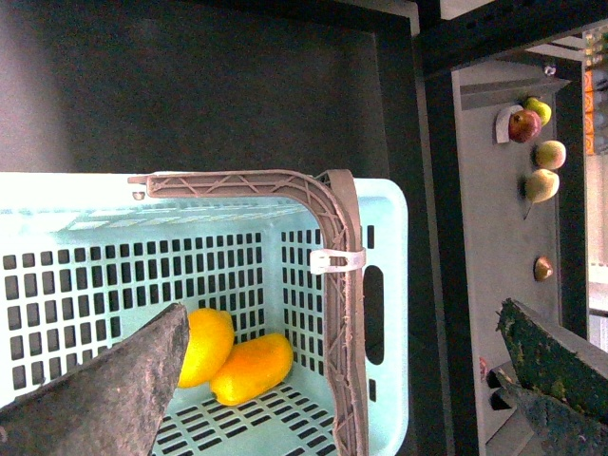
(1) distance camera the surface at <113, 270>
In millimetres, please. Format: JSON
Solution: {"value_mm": 393}
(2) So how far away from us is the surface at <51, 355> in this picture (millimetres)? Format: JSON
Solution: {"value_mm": 361}
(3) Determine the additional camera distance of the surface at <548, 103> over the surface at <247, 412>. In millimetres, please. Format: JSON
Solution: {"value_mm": 710}
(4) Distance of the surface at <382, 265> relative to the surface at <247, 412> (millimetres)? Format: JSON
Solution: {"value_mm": 225}
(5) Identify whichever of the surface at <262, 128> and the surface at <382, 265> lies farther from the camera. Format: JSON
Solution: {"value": "surface at <262, 128>"}
